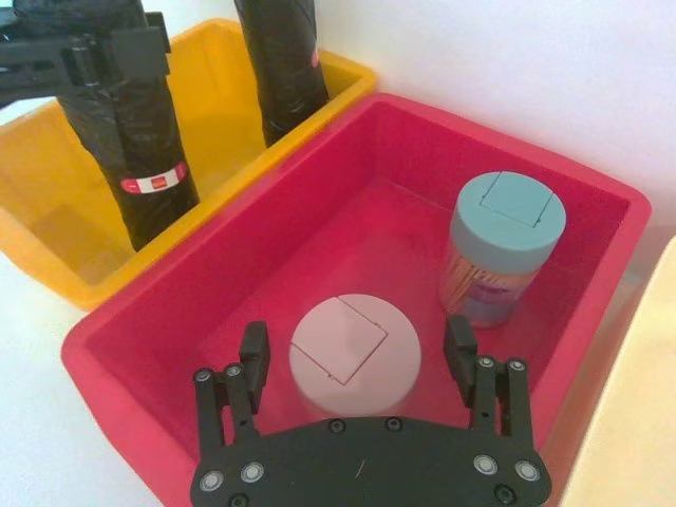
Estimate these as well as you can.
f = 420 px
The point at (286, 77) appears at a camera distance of 0.264 metres.
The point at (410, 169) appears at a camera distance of 0.298 metres.
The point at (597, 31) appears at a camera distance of 0.206 metres.
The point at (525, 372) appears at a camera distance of 0.145 metres.
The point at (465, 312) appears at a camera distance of 0.234 metres.
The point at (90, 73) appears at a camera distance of 0.158 metres.
